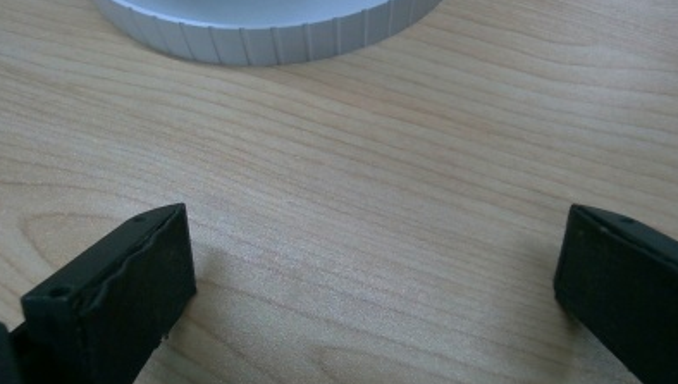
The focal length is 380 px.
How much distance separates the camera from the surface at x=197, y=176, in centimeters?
11.1

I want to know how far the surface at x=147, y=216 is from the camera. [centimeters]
7.8

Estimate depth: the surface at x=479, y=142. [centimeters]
11.5

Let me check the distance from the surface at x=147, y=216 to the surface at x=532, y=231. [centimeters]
9.6

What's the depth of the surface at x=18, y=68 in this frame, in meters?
0.131

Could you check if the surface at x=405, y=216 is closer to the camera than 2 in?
No

